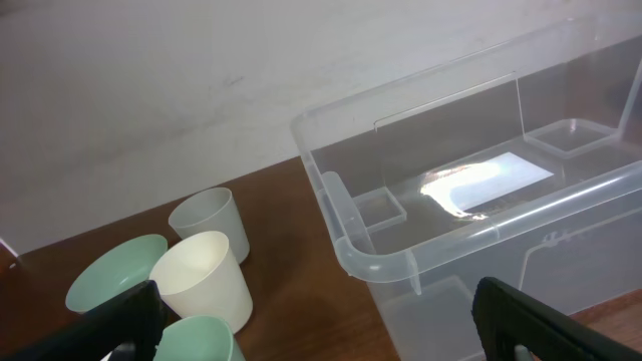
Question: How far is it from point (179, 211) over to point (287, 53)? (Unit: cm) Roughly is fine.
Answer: Somewhere around 32 centimeters.

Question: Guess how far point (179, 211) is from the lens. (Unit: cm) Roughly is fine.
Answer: Roughly 39 centimeters from the viewpoint.

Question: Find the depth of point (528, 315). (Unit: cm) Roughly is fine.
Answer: Point (528, 315) sits about 7 centimeters away.

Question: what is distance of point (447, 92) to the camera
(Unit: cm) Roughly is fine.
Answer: I'd estimate 40 centimeters.

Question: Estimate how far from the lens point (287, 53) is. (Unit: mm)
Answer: Roughly 544 millimeters from the viewpoint.

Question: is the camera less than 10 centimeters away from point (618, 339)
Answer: no

